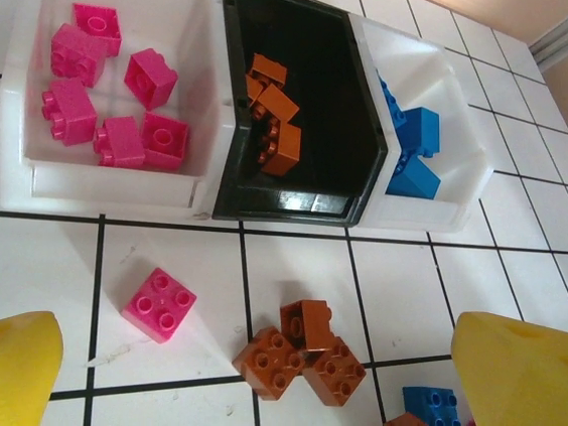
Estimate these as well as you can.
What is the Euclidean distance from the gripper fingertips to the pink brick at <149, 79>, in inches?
about 9.3 inches
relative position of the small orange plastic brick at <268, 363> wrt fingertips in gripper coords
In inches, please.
0.4 inches to the right, 5.1 inches down and 3.9 inches forward
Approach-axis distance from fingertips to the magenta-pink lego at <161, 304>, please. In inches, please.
about 4.3 inches
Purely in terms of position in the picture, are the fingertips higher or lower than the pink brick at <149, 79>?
lower
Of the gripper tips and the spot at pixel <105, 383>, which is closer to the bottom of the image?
the spot at pixel <105, 383>
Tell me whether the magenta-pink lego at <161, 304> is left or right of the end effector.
left
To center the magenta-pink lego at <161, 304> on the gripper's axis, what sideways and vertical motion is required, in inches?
2.1 inches to the left and 3.7 inches down
